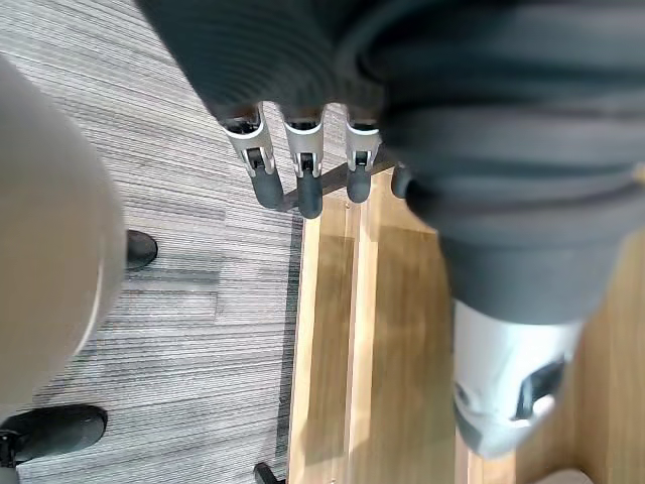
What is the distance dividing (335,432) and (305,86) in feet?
2.032

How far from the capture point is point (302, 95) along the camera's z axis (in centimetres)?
7.6

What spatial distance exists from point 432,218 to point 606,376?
17.15 inches

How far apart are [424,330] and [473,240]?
412mm

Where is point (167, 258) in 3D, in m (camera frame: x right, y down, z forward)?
(-0.279, 0.014, 0.523)

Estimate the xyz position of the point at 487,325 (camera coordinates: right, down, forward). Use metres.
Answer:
(0.034, 0.016, 0.065)

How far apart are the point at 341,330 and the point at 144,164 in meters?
0.452

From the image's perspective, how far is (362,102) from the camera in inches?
2.93

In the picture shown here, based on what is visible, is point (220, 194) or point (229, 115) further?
point (220, 194)

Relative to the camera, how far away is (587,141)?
4.2 cm

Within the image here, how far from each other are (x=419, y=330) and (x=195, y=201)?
440 millimetres

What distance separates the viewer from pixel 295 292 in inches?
25.50

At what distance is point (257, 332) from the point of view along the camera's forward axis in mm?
603

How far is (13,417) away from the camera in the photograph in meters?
0.415

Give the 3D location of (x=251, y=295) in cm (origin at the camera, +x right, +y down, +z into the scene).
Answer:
(-15.6, 8.9, 59.9)

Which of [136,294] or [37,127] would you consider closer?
[37,127]

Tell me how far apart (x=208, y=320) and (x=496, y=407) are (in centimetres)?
55.7

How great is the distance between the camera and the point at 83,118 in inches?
18.70

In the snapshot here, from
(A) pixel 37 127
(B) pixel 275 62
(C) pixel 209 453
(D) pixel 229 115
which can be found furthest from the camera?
(C) pixel 209 453

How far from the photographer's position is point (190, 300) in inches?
21.26

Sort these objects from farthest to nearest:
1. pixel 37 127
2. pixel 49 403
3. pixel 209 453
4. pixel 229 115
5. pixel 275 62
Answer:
pixel 209 453, pixel 49 403, pixel 37 127, pixel 229 115, pixel 275 62

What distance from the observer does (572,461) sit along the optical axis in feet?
1.051

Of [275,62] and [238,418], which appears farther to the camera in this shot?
[238,418]
